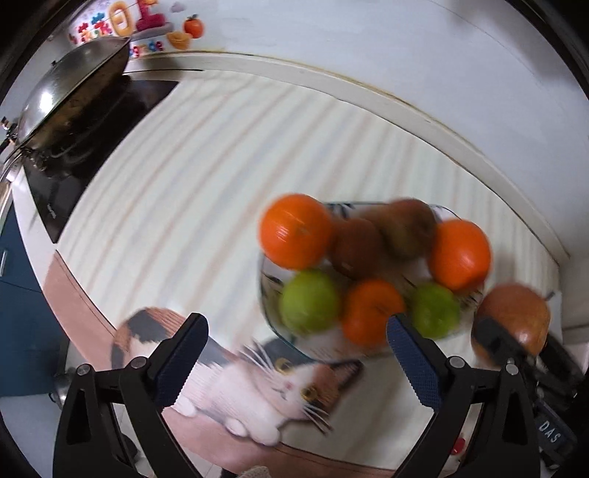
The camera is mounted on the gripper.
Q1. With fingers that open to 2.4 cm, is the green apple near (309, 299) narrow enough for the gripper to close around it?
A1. No.

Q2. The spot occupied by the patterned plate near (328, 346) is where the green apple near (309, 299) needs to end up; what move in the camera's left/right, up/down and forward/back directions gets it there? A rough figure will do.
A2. 2 cm to the right, 5 cm down, 3 cm forward.

